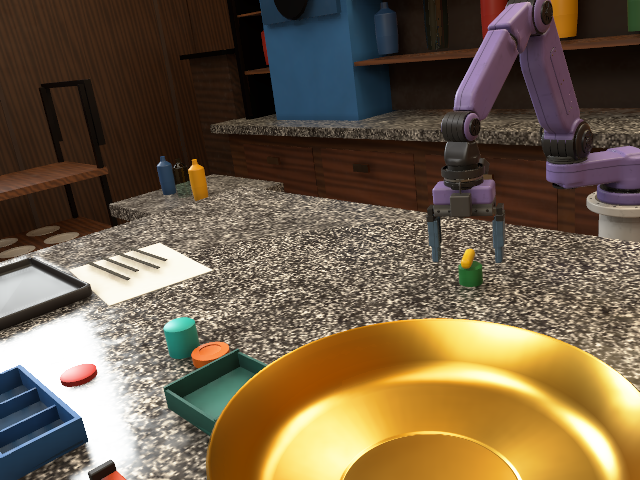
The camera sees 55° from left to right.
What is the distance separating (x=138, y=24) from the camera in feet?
15.544

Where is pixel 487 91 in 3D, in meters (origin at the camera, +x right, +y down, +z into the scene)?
(0.269, -0.239, 0.984)

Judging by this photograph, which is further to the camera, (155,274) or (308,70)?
(308,70)

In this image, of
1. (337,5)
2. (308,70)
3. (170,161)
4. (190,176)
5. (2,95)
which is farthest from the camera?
(170,161)

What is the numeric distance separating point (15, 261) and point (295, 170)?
2.091m

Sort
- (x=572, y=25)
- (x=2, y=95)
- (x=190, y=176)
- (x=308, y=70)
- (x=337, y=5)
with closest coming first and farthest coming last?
(x=572, y=25)
(x=190, y=176)
(x=337, y=5)
(x=308, y=70)
(x=2, y=95)

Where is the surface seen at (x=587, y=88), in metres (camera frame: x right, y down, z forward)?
(1.107, -0.627, 2.532)

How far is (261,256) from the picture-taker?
4.347ft

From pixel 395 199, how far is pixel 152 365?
2194 mm

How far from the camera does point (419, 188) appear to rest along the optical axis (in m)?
2.862

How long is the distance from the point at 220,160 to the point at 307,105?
102.2 centimetres

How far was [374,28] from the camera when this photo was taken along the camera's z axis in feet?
10.254

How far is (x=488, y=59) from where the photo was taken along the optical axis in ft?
3.225

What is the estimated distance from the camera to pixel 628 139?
2.034 m

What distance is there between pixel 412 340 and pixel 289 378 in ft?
0.522

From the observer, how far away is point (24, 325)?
112.6 cm

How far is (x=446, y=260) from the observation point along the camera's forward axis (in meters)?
1.168

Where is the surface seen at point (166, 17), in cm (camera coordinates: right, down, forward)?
(-122.6, -177.7, 488.8)

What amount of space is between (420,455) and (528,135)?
1.884 m

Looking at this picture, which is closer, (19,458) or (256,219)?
(19,458)

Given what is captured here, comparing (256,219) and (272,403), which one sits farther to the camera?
(256,219)

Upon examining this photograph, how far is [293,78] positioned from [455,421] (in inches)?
116.31

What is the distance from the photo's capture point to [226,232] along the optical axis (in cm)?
153.1
